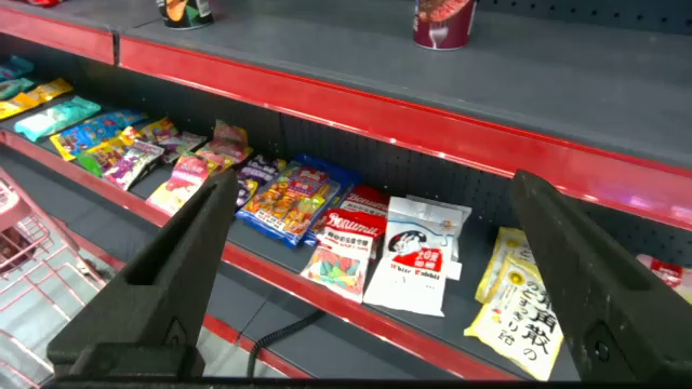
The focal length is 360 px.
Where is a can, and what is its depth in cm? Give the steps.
Position in the image: (443, 19)
Endpoints: (413, 24), (471, 24)
Size in the image = 471 - 413 = 58 px
Actual size ≈ 6.5 cm
Depth = focal length * actual size / size in the image = 360 * 6.5 / 58 = 40.3 cm
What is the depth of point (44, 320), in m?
1.20
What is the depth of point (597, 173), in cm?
27.5
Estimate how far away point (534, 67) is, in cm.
37.8
